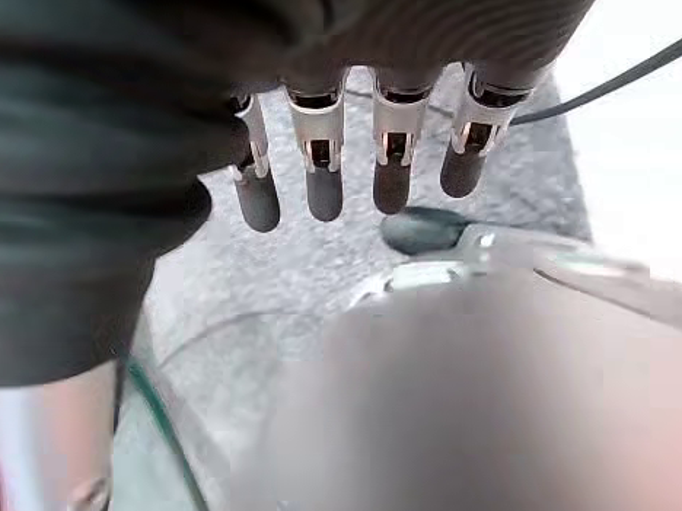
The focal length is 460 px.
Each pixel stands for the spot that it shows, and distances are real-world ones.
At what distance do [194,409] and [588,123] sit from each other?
722mm

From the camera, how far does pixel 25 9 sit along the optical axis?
0.039 meters

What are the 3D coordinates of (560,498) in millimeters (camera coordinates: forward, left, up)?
(92, -46, -51)

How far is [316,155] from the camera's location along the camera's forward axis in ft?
0.501

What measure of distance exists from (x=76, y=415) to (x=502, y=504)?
0.084 meters

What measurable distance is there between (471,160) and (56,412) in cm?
13.6

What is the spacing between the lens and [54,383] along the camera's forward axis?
5.6 cm

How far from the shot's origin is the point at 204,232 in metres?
0.721

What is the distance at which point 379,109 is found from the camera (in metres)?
0.136

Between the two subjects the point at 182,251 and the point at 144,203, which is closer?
the point at 144,203

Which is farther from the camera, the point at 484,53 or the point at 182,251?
the point at 182,251

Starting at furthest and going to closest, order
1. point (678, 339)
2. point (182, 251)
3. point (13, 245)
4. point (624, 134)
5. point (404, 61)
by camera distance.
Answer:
point (182, 251)
point (624, 134)
point (678, 339)
point (404, 61)
point (13, 245)

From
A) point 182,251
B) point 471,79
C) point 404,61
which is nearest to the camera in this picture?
point 404,61

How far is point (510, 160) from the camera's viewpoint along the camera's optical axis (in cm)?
62.7

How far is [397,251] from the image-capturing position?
0.652 m

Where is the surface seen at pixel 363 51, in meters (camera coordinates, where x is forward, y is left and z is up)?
(0.081, -0.004, 0.033)

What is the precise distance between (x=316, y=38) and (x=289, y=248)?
2.057 ft

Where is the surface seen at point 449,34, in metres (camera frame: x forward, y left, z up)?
(0.081, -0.018, 0.036)

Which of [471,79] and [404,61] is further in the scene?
[471,79]

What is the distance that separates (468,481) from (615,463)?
0.107ft

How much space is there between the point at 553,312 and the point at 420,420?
0.092m

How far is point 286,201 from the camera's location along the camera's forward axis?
26.98 inches

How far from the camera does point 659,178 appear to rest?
0.605 metres
